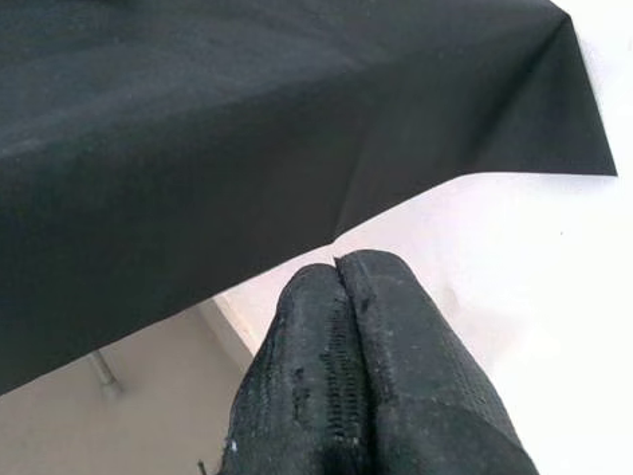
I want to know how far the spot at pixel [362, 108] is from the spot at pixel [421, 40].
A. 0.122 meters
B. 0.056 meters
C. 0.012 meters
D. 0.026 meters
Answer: B
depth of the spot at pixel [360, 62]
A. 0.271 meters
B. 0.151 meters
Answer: A
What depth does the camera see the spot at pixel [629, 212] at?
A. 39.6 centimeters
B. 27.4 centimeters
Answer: A
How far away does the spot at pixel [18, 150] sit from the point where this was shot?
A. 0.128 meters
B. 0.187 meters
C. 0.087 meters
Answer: B
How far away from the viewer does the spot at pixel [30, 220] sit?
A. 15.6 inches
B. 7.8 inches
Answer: B
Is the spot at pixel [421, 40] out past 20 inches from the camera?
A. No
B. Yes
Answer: A
